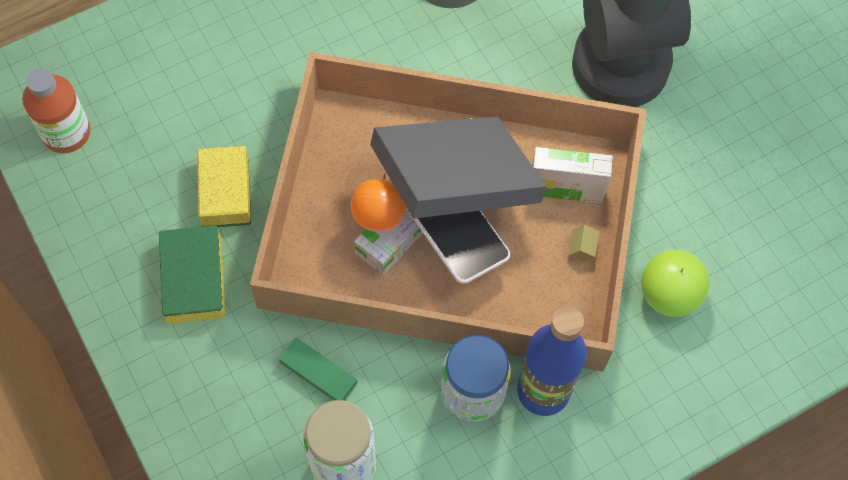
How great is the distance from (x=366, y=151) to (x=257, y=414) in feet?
1.132

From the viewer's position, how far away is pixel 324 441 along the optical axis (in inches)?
50.15

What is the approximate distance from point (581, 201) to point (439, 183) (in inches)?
8.61

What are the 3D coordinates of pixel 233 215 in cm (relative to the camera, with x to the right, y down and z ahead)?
(-22.0, -2.8, 150.1)

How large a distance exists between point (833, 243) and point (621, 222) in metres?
0.260

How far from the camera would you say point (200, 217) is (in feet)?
4.916

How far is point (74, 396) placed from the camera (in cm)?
239.1

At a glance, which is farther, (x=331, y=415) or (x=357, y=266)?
(x=357, y=266)

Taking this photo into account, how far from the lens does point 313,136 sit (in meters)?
1.574

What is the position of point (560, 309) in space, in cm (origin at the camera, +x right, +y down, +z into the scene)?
(13.1, 6.7, 124.8)

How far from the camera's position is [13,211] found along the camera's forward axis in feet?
8.318

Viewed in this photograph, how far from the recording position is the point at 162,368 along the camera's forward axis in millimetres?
1459

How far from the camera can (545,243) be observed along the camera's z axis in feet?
4.998

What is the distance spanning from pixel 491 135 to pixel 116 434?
1.176 meters

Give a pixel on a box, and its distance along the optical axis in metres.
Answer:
(573, 174), 1.483 metres

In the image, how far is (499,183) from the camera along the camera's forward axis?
1.431m

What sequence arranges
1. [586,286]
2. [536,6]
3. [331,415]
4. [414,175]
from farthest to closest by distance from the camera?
[536,6] → [586,286] → [414,175] → [331,415]

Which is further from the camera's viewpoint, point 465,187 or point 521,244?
point 521,244
